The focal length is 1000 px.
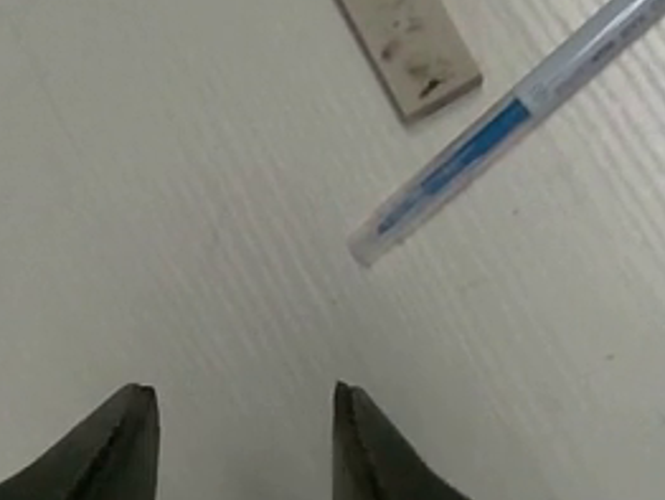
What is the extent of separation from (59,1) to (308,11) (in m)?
0.071

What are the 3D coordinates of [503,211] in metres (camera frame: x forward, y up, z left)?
(0.243, 0.009, -0.041)

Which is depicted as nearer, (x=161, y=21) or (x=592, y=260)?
(x=592, y=260)

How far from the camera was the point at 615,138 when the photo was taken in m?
0.238

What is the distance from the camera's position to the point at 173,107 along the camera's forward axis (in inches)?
10.37

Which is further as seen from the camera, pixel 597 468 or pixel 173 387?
pixel 173 387

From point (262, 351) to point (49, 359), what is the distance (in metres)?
0.062

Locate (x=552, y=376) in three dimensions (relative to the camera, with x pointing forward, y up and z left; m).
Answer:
(0.239, -0.030, -0.052)

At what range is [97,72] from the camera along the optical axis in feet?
0.882

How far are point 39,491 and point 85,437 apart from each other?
0.020m

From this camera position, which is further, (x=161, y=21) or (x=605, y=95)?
(x=161, y=21)

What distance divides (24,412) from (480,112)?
0.481ft

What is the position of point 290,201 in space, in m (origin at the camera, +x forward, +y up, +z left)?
(0.255, 0.012, 0.011)

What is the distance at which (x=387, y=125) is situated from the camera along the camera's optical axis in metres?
0.251

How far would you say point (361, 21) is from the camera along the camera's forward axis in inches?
9.65

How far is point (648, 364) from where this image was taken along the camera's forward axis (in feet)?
0.768

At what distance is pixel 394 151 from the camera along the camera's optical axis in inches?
9.83

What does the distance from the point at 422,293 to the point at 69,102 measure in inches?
4.31

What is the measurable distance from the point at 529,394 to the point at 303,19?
11.0cm

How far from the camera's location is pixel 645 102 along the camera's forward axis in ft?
0.777

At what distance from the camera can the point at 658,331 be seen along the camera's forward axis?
0.768 ft
